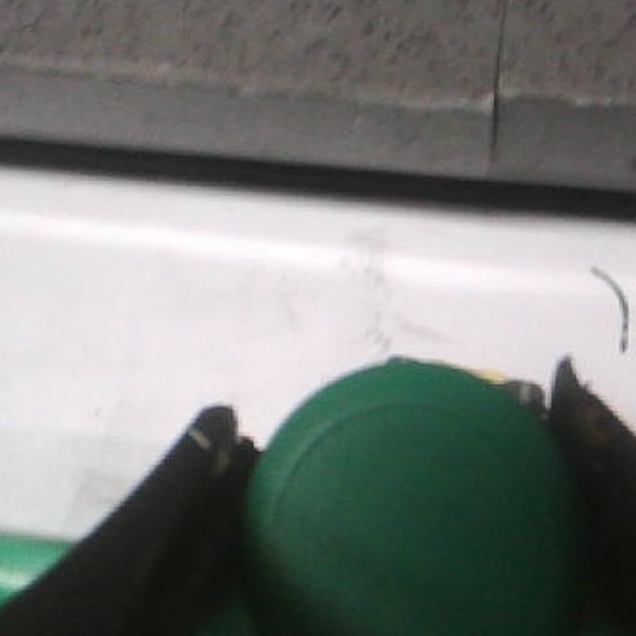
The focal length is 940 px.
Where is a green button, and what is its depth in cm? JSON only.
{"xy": [414, 513], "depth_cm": 9.3}
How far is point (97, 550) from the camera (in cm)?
8.1
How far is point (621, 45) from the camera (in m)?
0.212
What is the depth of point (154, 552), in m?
0.080
